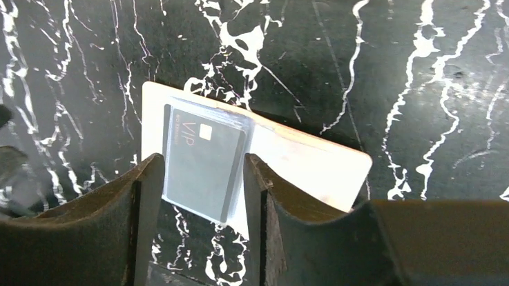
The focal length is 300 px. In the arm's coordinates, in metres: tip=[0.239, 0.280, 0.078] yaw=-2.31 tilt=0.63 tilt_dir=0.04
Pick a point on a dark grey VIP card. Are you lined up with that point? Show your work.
Dark grey VIP card: at (203, 146)
Where the gripper would land, going straight down: (242, 120)
Error right in the picture ~ -0.027 m
Error up in the picture ~ -0.025 m
Picture right, in the arm's axes = (cos(yaw), sin(yaw)) = (cos(-2.31), sin(-2.31)) = (-0.674, -0.739)
Picture up, in the arm's axes = (-sin(yaw), cos(yaw)) = (0.739, -0.674)
Move = error right * picture right + error up * picture up = -0.027 * (-0.674, -0.739) + (-0.025) * (0.739, -0.674) = (0.000, 0.037) m
Goal = tip + move = (0.239, 0.280) + (0.000, 0.037) = (0.239, 0.317) m
Distance to move = sqrt(0.000**2 + 0.037**2) = 0.037 m
Lined up (within 0.02 m)? 0.037 >= 0.02, so no
